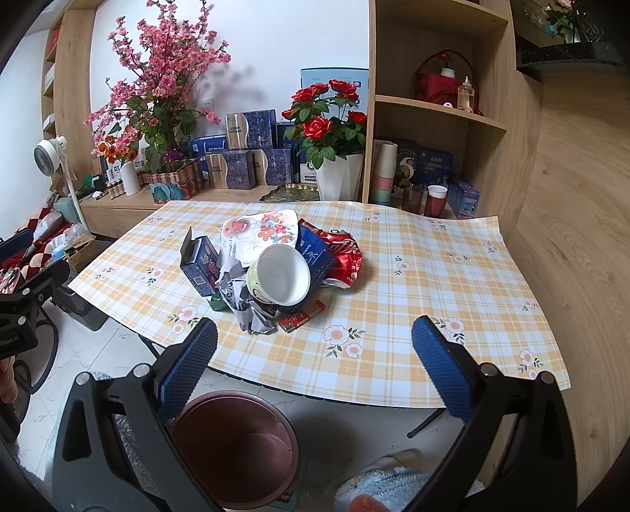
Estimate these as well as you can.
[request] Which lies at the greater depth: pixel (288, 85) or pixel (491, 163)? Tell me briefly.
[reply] That would be pixel (288, 85).
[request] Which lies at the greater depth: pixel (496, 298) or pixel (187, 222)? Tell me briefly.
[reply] That would be pixel (187, 222).
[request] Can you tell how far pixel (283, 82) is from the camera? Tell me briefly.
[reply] It's about 34.4 inches away.
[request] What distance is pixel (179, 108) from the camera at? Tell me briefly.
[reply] It's roughly 35.6 inches from the lens.
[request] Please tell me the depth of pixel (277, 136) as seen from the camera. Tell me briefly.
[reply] Approximately 36.0 inches.
